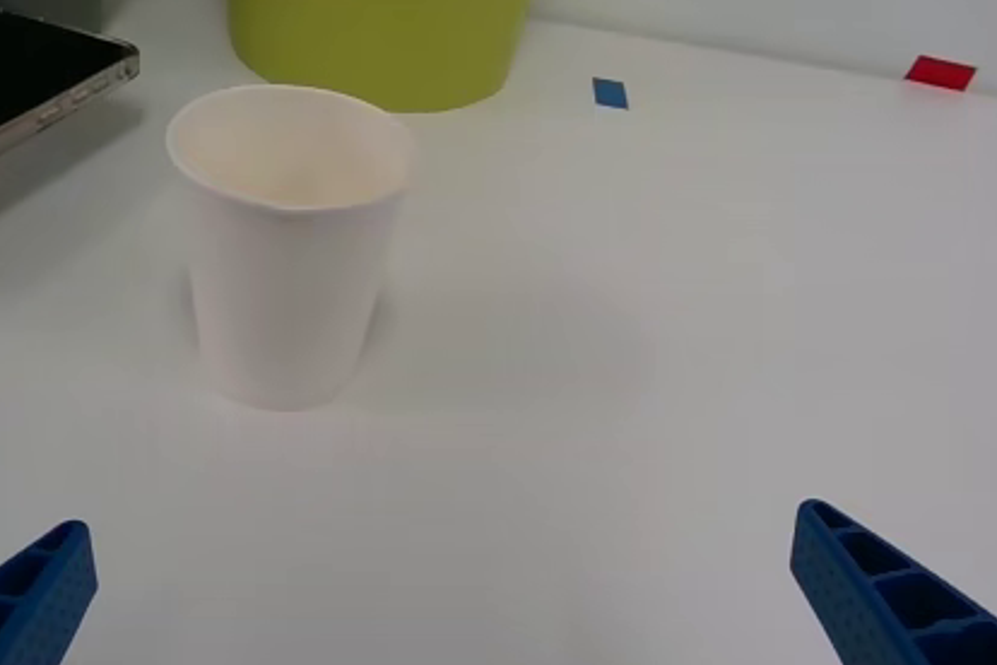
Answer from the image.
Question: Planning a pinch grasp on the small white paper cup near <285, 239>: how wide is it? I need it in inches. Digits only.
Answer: 2.2

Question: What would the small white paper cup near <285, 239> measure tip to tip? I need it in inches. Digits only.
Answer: 4.0

